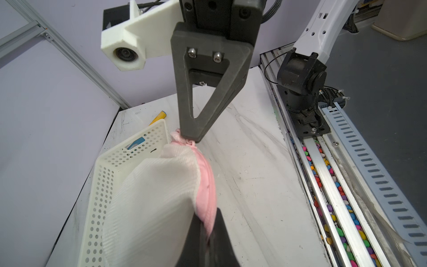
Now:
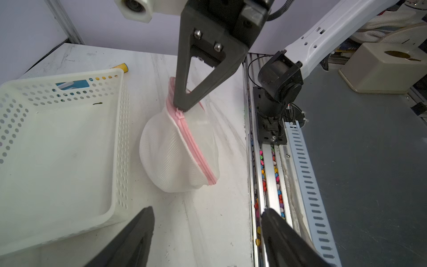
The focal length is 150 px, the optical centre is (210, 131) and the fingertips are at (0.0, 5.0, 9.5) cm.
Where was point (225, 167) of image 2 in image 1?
[272, 173]
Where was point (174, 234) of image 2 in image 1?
[244, 246]
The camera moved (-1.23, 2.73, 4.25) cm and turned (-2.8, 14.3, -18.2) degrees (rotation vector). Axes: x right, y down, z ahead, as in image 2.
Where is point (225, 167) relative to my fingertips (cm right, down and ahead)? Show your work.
Match in image 1: (272, 173)
Lens distortion: small
Without the rotation = (272, 173) rotated by (2.8, -14.3, 18.2) degrees = (218, 174)
Parallax in x = 218 - 225 = -7 px, too small to triangulate
Depth ≈ 34.4 cm
Right of the camera ≈ 3.5 cm
Down from the camera ≈ 7.7 cm
Offset = (right, down, depth) - fingertips = (3.5, 7.7, 34.4) - (0.0, 5.0, 9.5) = (3.5, 2.7, 24.9) cm
Between the fingers? no
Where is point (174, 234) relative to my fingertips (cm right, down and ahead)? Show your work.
Match in image 1: (244, 246)
Lens distortion: small
Without the rotation = (244, 246) rotated by (2.8, -14.3, 18.2) degrees = (171, 234)
Parallax in x = 171 - 174 = -3 px, too small to triangulate
Depth ≈ 26.6 cm
Right of the camera ≈ -6.2 cm
Down from the camera ≈ 17.2 cm
Offset = (right, down, depth) - fingertips = (-6.2, 17.2, 26.6) - (0.0, 5.0, 9.5) = (-6.2, 12.2, 17.1) cm
Between the fingers? no
